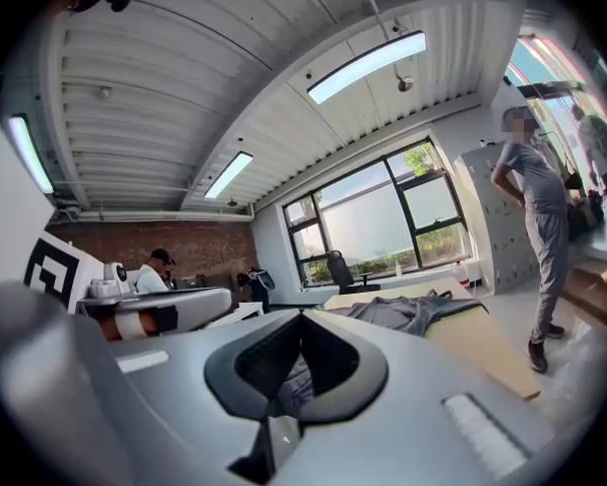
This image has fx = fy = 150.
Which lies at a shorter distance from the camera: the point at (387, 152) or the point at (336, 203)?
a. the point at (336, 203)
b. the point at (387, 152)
b.
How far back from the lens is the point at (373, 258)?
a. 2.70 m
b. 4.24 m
a.
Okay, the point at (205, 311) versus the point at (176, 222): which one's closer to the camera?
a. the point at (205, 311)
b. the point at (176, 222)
a.
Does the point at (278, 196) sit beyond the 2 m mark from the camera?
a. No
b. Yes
b.
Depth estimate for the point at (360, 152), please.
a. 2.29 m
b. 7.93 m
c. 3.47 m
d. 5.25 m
a.
